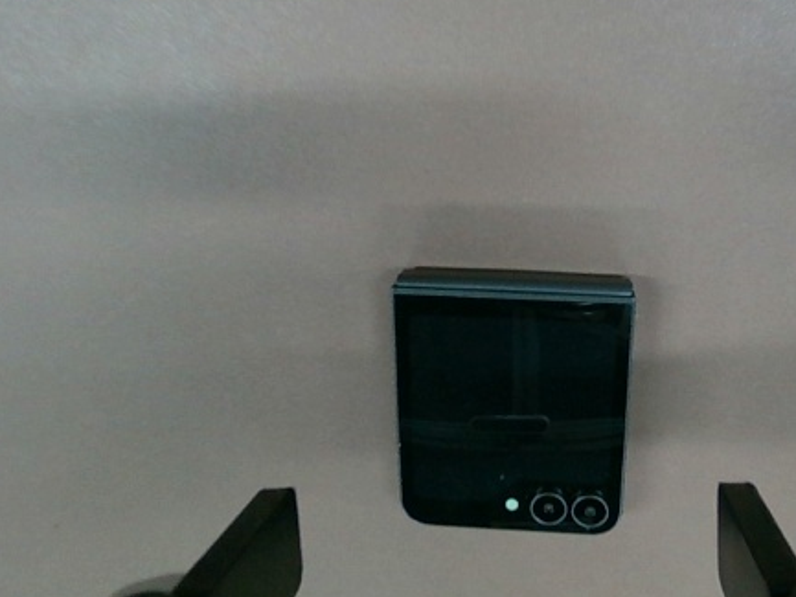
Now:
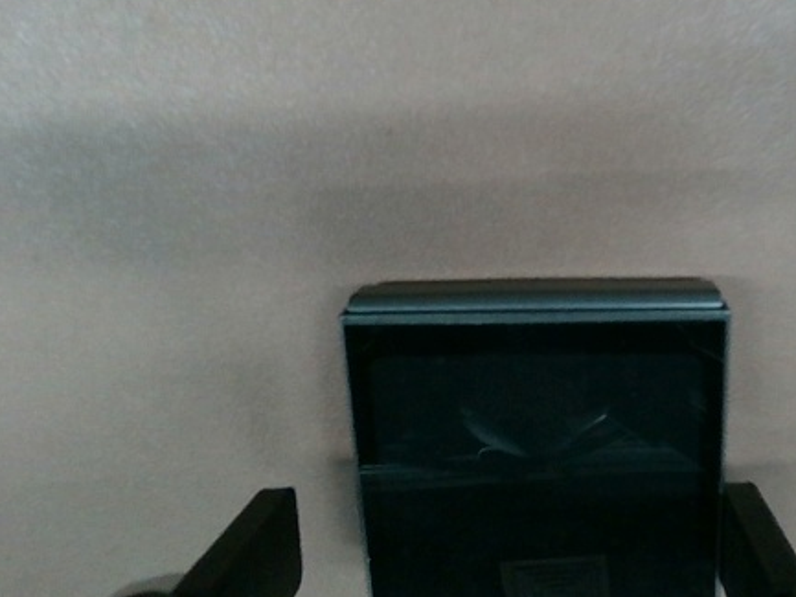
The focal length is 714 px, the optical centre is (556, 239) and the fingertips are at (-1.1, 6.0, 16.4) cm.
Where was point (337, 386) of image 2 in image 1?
[378, 321]
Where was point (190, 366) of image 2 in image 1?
[258, 293]
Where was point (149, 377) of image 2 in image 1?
[225, 300]
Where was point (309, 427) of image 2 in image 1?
[352, 340]
